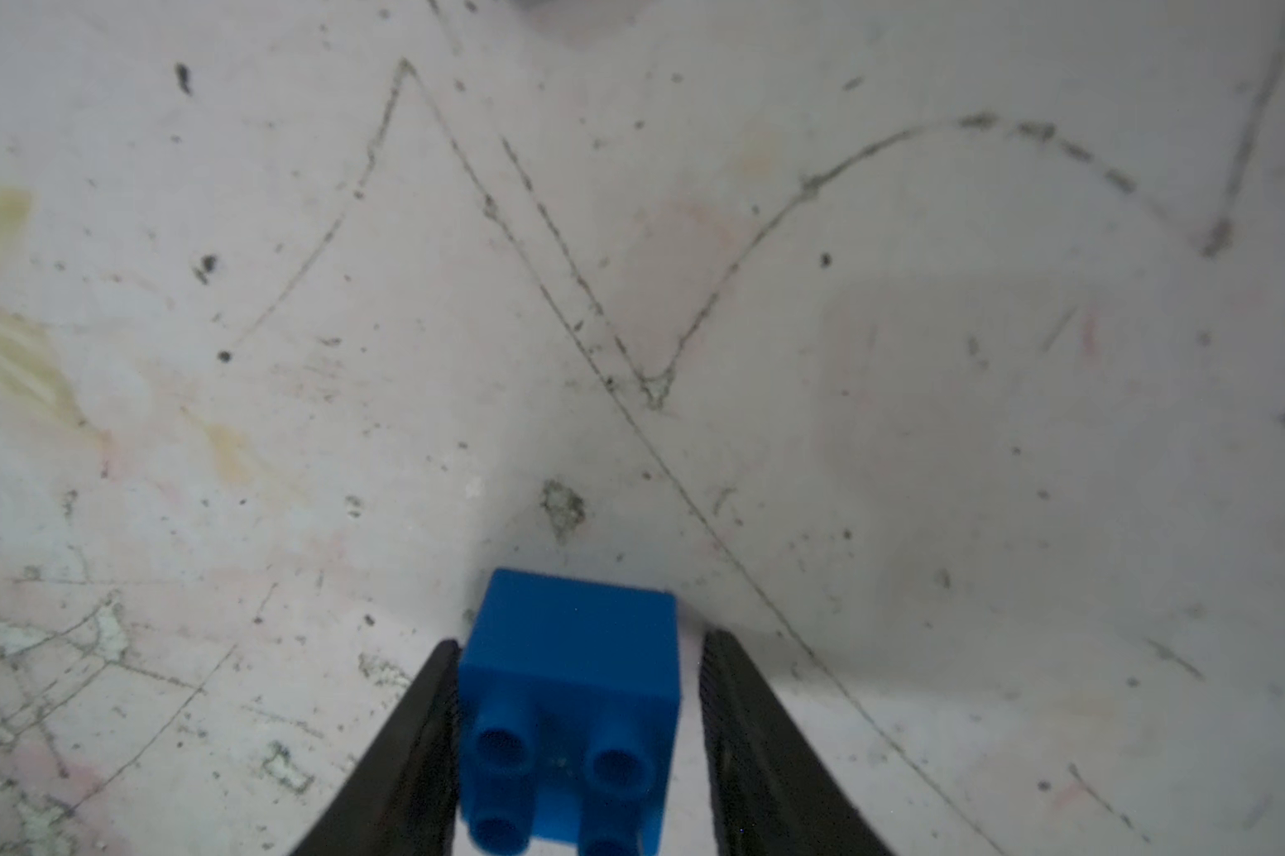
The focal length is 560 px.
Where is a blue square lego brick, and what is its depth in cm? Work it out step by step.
Location: (571, 654)
Endpoints: (460, 706), (673, 736)
Size in the image = sqrt((673 - 460)^2 + (736 - 706)^2) = 215 px
Physical size: about 3.0 cm
Depth = focal length * physical size / size in the image = 560 * 3.0 / 215 = 7.8 cm
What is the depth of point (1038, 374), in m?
0.076
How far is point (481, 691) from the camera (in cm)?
7.8
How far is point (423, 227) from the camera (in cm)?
8.1
